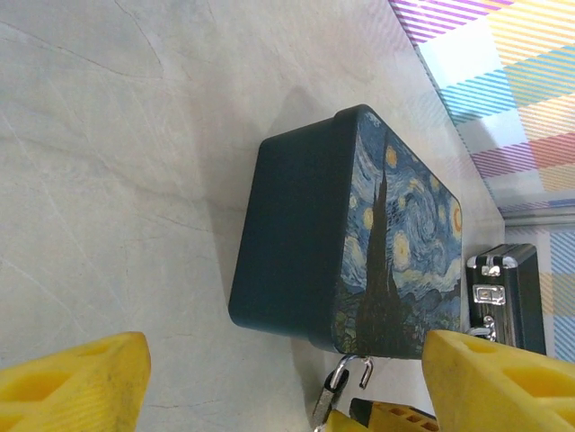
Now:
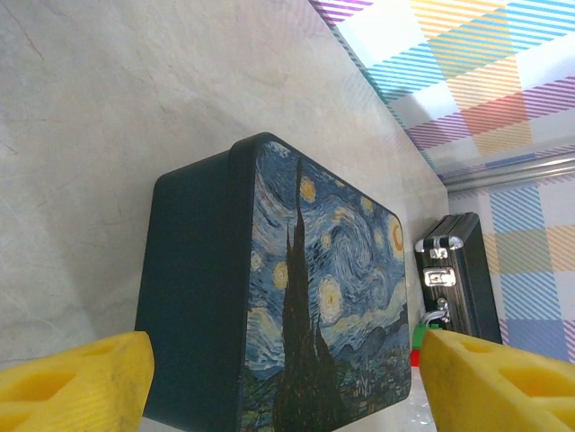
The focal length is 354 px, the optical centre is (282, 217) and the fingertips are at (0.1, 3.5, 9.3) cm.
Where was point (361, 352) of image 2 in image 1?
[421, 304]
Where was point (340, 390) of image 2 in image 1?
[403, 326]
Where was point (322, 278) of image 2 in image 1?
[397, 231]
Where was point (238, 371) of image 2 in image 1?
[335, 279]
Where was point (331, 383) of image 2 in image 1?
[397, 318]
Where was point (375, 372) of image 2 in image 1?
[431, 326]
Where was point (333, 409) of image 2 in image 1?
[397, 339]
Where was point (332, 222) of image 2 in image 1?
[407, 189]
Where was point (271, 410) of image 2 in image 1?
[354, 318]
